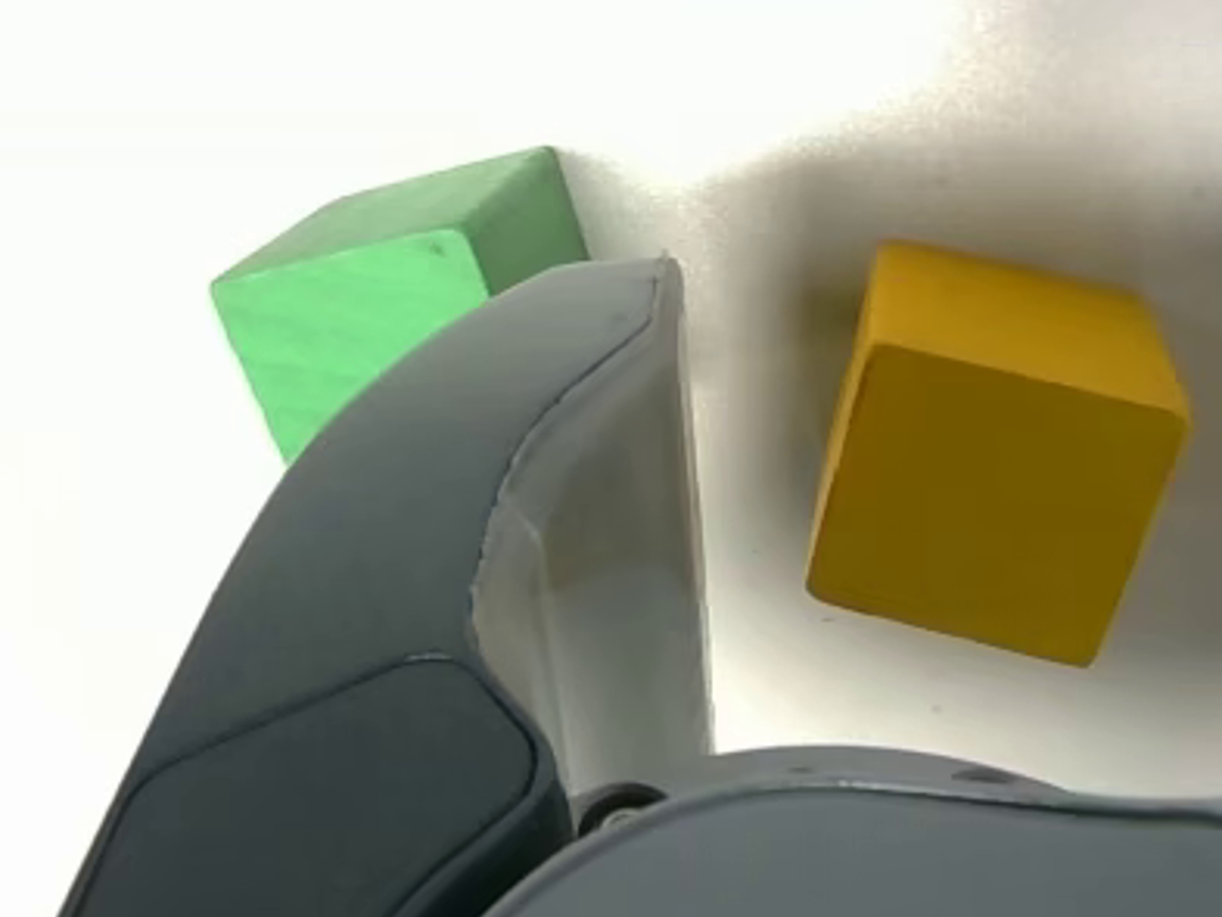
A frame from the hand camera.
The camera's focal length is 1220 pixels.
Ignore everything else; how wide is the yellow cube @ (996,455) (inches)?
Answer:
Approximately 1.6 inches.
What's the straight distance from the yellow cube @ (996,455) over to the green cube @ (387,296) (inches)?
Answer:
Approximately 3.2 inches.
